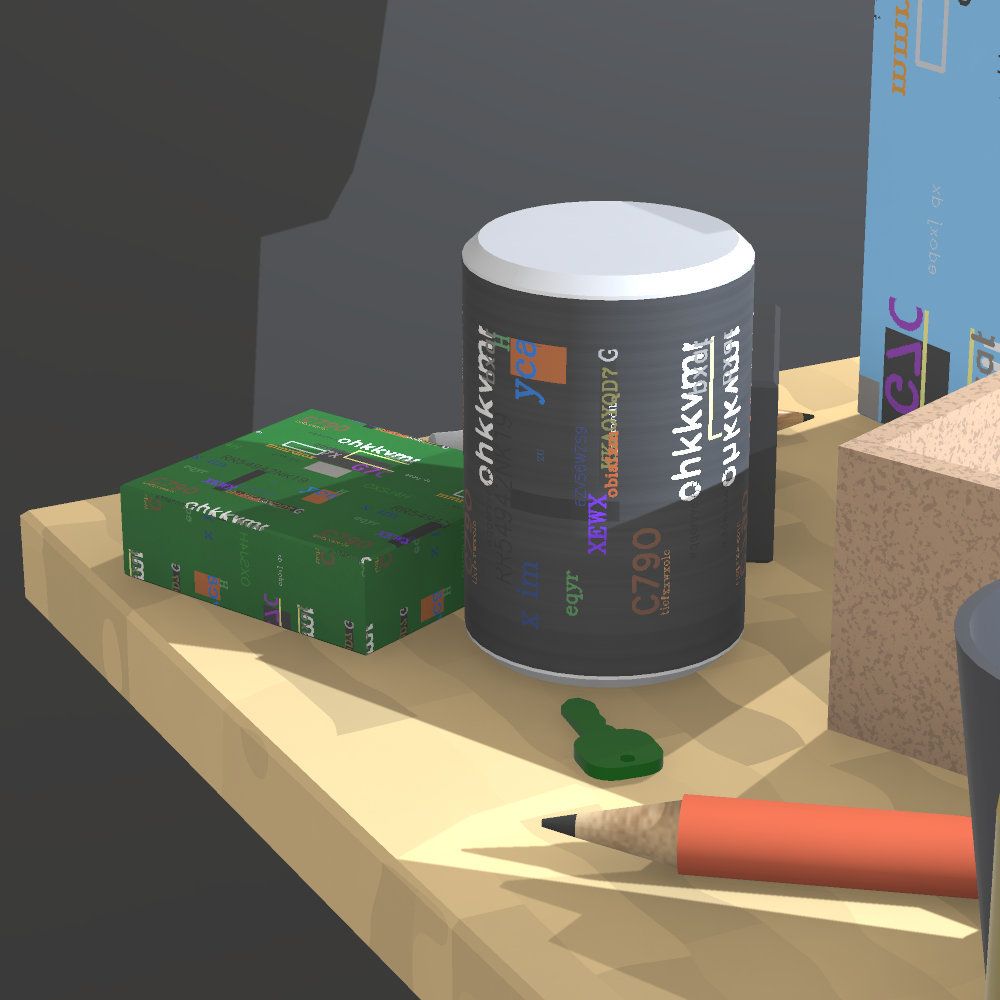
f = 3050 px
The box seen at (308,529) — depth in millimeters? Around 808 millimetres
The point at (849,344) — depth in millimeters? Around 1361 millimetres
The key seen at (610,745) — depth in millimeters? Around 741 millimetres
